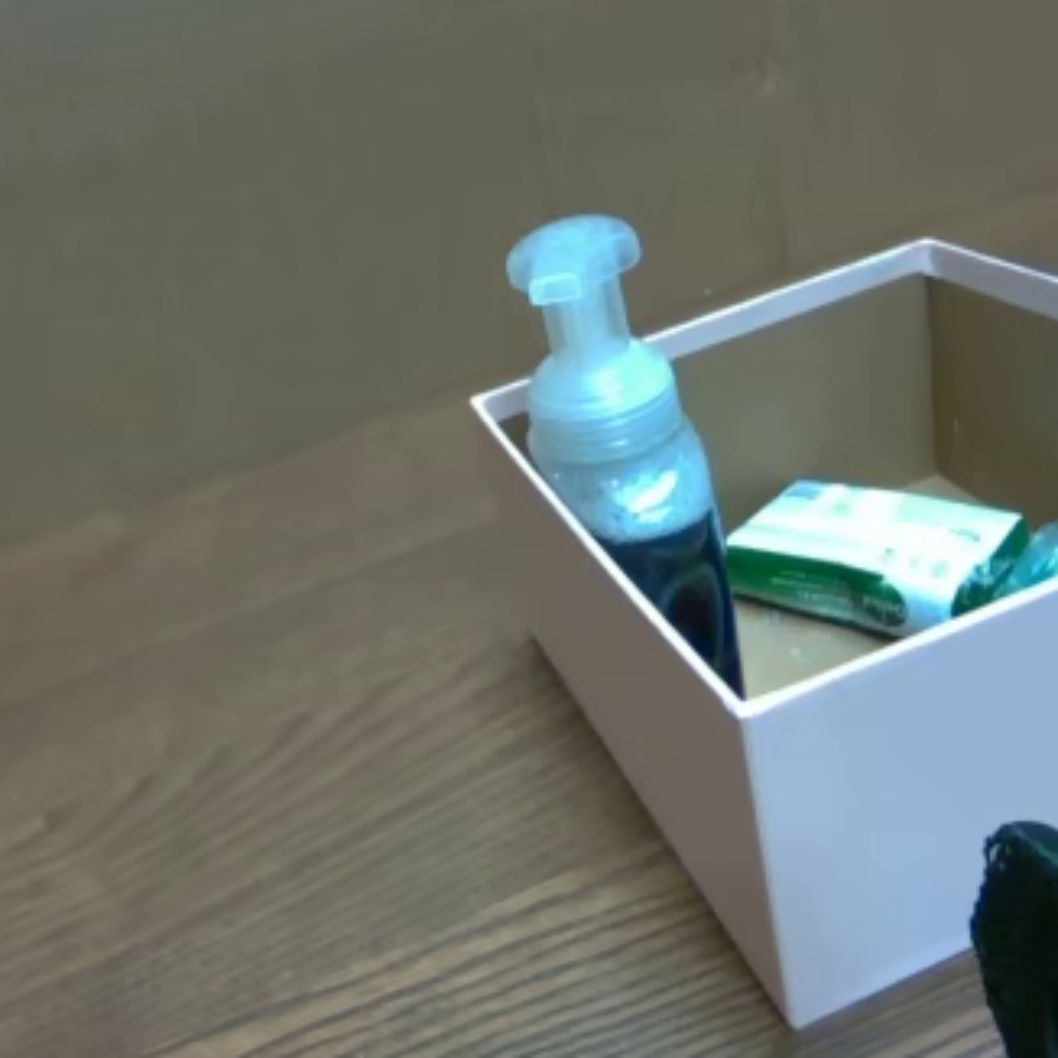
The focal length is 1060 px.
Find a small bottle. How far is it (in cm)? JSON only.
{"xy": [615, 446], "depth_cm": 28.3}
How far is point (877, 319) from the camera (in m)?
0.395
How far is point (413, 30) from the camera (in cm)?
54.3
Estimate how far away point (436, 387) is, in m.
0.634
